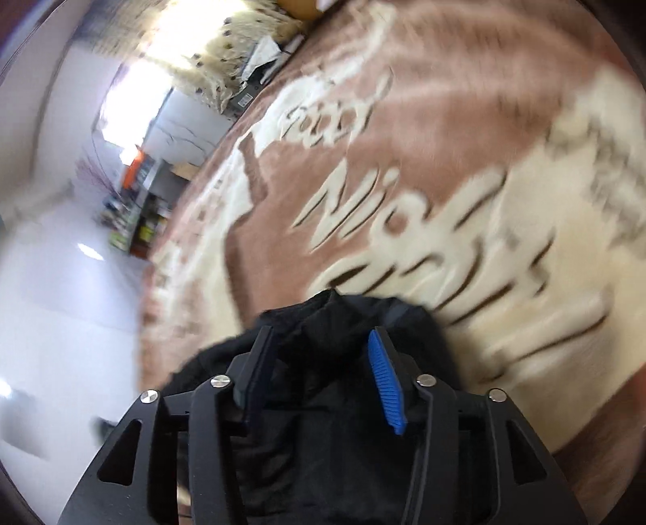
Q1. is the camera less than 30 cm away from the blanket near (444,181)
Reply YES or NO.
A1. YES

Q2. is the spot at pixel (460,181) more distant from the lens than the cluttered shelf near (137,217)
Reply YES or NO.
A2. NO

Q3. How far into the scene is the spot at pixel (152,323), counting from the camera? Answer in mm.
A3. 805 mm

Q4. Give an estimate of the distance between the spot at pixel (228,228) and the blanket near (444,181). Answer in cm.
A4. 47 cm

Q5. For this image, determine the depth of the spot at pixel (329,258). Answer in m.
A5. 0.32 m

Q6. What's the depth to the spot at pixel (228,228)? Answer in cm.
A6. 55 cm

